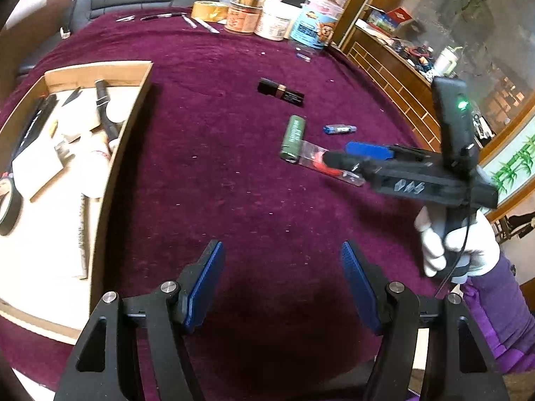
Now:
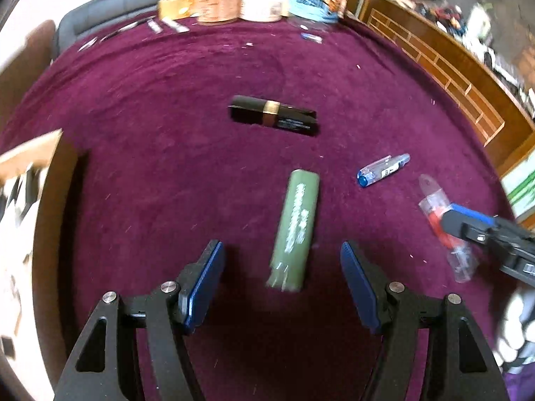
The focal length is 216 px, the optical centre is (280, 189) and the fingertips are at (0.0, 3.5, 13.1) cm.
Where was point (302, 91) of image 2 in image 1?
[295, 87]
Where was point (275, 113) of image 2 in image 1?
[283, 90]
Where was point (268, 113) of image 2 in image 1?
[280, 89]
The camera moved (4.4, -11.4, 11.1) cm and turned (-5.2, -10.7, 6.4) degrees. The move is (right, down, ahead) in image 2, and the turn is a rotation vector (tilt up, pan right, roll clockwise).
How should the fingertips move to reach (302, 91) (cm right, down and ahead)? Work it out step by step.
In image 1: (295, 87)
Lens distortion: too large to triangulate
Depth by eye ≈ 21.3 cm
Right of the camera ≈ 2.3 cm
Down from the camera ≈ -10.5 cm
From the fingertips = (right, down, depth) − fingertips = (2.3, -10.5, 21.3) − (0.0, 3.5, 13.1) = (2.3, -14.0, 8.2) cm
Between the fingers? no
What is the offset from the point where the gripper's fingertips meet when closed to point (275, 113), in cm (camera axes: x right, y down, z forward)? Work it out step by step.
In image 1: (283, 90)
Lens distortion: too large to triangulate
Depth by eye ≈ 16.7 cm
Right of the camera ≈ -0.4 cm
Down from the camera ≈ -6.1 cm
From the fingertips = (right, down, depth) − fingertips = (-0.4, -6.1, 16.7) − (0.0, 3.5, 13.1) = (-0.4, -9.6, 3.6) cm
Between the fingers? no
